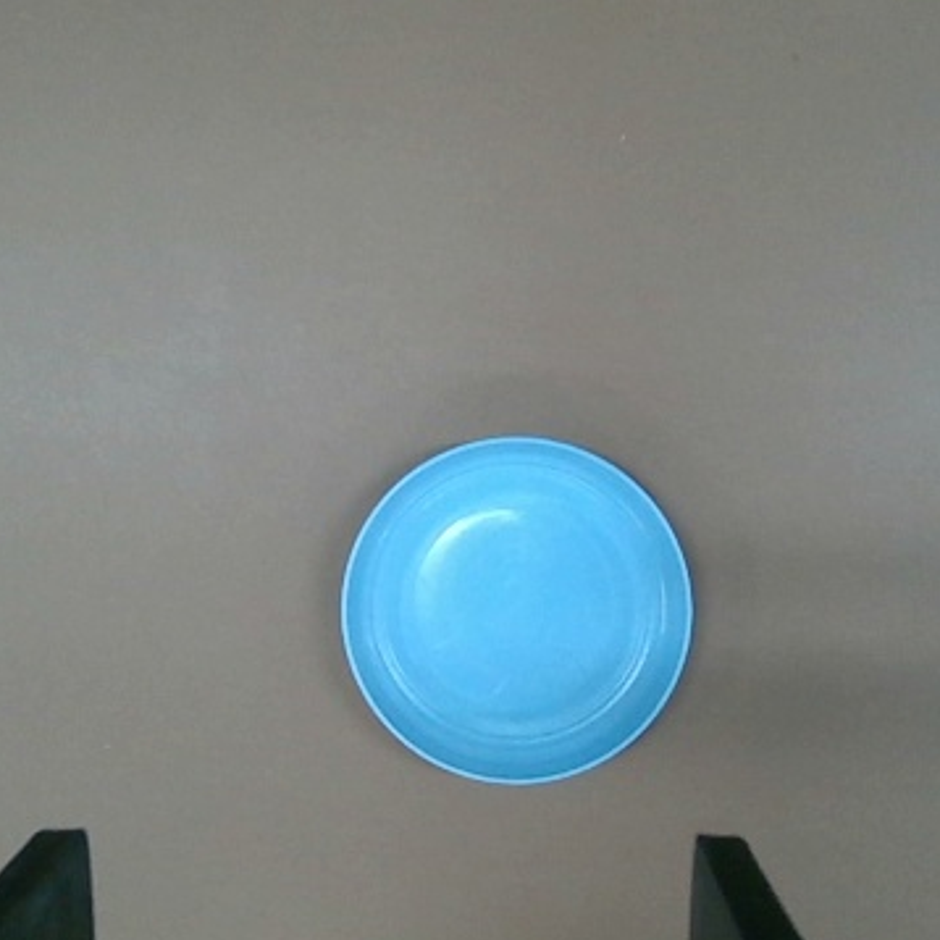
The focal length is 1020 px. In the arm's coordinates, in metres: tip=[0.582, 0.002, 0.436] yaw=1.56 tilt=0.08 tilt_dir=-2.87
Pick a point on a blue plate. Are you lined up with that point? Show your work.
Blue plate: at (515, 613)
Going straight down, the gripper lands at: (455, 602)
Gap right in the picture: about 0.036 m
Gap up in the picture: about -0.007 m
Picture right, in the arm's axes = (cos(yaw), sin(yaw)) = (cos(1.56), sin(1.56)) = (0.011, 1.000)
Picture up, in the arm's axes = (-sin(yaw), cos(yaw)) = (-1.000, 0.011)
Move = gap right * picture right + gap up * picture up = 0.036 * (0.011, 1.000) + (-0.007) * (-1.000, 0.011) = (0.007, 0.036) m
Goal = tip + move = (0.582, 0.002) + (0.007, 0.036) = (0.589, 0.038) m
Length of the move = sqrt(0.007^2 + 0.036^2) = 0.037 m
Lined up (within 0.02 m)? 0.037 >= 0.02, so no
